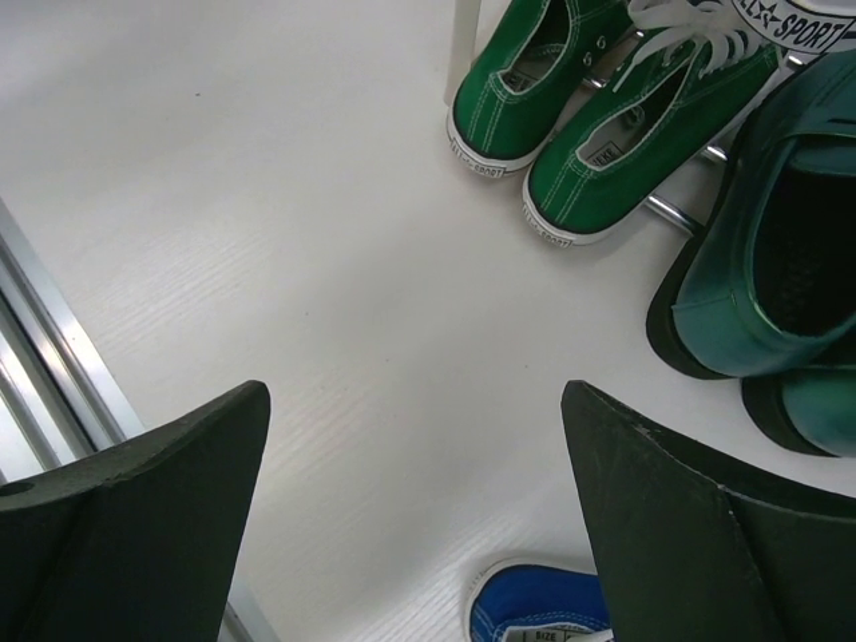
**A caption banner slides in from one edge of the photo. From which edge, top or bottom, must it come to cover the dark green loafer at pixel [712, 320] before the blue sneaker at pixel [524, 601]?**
top

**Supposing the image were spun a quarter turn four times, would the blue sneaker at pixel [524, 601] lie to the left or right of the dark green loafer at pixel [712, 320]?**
left

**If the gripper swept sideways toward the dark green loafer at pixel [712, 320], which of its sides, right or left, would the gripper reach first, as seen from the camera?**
left

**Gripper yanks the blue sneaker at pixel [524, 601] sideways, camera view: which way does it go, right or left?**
left

